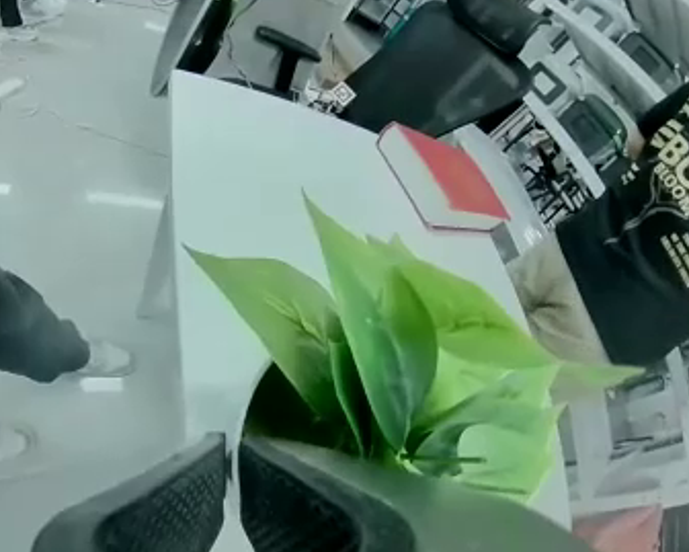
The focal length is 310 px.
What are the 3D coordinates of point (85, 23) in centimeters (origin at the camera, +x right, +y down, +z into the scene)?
(-148.9, -170.6, 118.9)

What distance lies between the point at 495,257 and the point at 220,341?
561 mm

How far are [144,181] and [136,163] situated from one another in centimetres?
10.8

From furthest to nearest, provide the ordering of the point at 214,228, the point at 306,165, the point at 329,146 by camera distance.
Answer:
the point at 329,146 > the point at 306,165 > the point at 214,228

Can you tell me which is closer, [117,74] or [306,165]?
[306,165]

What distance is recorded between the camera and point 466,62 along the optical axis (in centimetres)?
80.7

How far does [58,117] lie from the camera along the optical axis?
86.0 centimetres

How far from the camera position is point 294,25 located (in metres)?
0.878

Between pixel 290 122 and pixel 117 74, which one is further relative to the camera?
pixel 117 74

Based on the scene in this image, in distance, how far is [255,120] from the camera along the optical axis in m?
0.354

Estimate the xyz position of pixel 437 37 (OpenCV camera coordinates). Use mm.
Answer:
(333, -711, 862)

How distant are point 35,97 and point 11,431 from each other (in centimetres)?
142.4

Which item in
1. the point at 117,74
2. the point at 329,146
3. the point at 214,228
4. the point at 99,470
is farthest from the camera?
the point at 117,74

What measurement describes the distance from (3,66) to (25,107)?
417 mm

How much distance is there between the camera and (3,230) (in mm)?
586

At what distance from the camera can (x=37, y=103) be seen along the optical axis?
31.98 inches

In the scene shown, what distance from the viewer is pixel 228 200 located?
266mm

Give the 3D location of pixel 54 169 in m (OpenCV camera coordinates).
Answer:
(-1.039, -0.427, 0.779)

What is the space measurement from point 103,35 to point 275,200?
7.064 feet

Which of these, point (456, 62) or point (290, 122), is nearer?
point (290, 122)

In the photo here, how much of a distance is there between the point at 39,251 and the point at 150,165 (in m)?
0.584

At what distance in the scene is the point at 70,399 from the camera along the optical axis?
57.1 centimetres

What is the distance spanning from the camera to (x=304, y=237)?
12.08 inches
